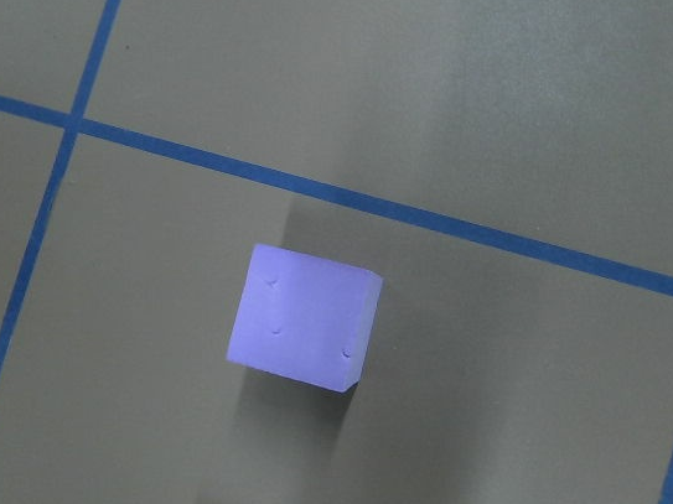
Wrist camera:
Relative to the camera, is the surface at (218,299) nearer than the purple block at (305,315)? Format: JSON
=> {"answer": false}
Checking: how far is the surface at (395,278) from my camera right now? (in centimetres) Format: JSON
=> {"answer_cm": 33.2}
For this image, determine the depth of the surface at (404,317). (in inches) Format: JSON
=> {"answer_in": 13.0}
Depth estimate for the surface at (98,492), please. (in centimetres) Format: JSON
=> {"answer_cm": 35.0}
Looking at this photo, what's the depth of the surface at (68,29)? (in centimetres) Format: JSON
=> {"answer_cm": 38.7}
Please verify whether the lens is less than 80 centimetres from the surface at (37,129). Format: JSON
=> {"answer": true}
